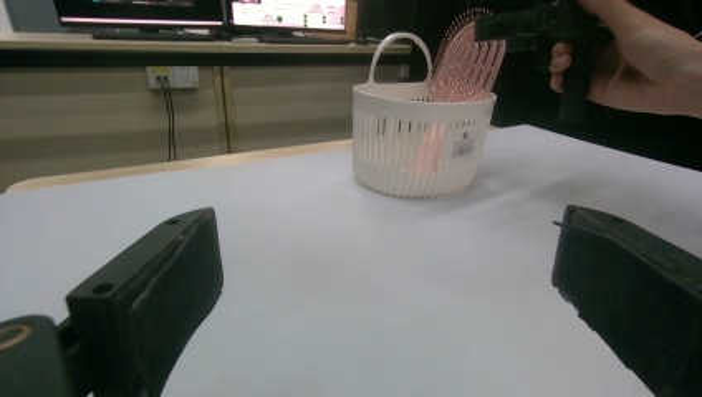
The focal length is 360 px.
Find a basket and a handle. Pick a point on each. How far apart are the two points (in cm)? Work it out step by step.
Basket: pixel (418, 136), depth: about 33.9 cm
Handle: pixel (401, 35), depth: about 38.6 cm
Offset across the image: about 11.8 cm
Depth offset = 38.6 - 33.9 = 4.7 cm
Distance = sqrt(offset across the image^2 + depth offset^2) = sqrt(11.8^2 + 4.7^2) = 12.7 cm
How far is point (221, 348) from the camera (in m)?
0.20
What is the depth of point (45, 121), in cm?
115.4
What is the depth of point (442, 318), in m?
0.22
